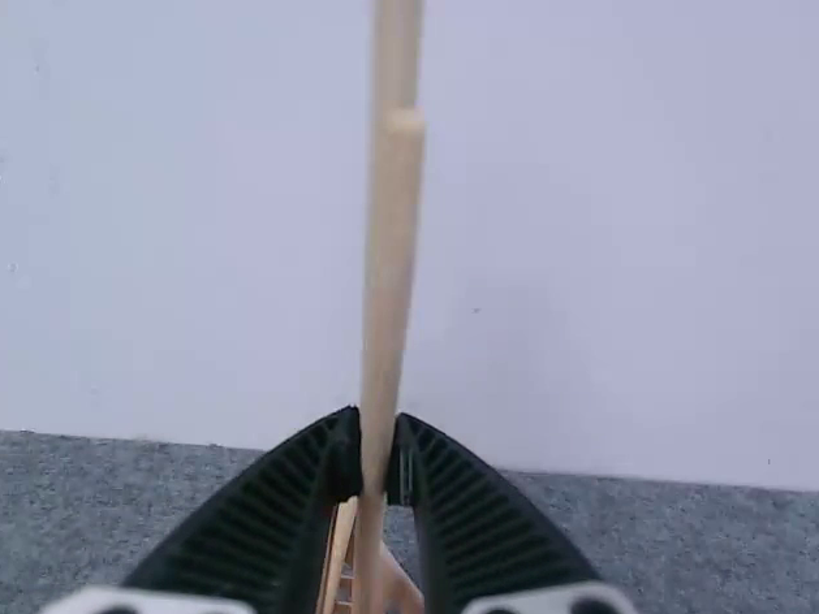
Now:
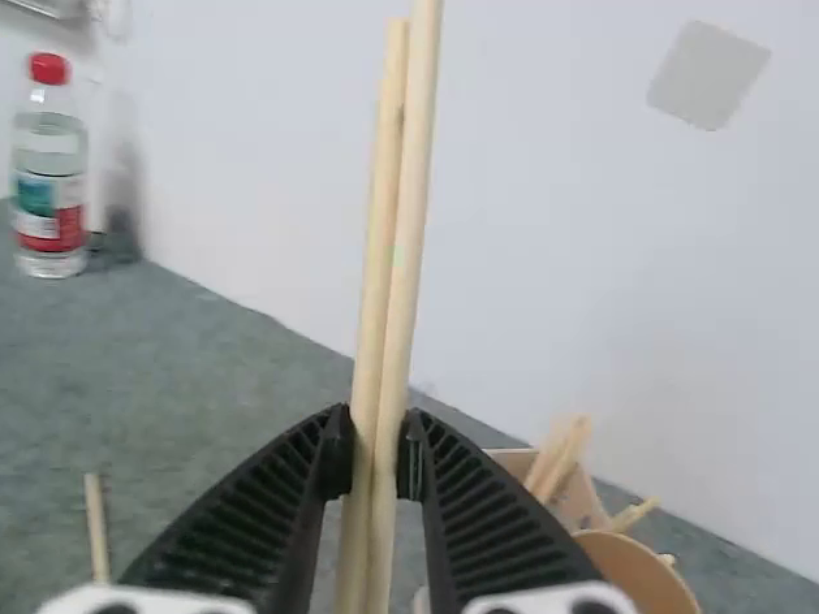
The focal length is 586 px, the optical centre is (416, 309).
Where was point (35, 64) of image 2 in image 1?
out of view
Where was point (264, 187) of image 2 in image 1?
out of view
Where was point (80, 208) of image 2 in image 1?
out of view
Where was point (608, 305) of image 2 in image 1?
[361, 248]
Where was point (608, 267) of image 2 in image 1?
[338, 192]
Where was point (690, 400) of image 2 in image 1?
[513, 340]
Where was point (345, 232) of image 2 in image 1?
out of view
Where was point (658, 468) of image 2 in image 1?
[505, 440]
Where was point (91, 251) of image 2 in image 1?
out of view
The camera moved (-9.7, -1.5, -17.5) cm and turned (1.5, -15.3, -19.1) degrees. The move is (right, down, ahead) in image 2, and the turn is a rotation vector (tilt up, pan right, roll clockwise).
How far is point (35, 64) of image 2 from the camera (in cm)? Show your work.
Match in image 1: out of view, so can't triangulate
Depth ≈ 50.6 cm
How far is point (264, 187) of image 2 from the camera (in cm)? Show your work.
Match in image 1: out of view, so can't triangulate
Depth ≈ 57.2 cm
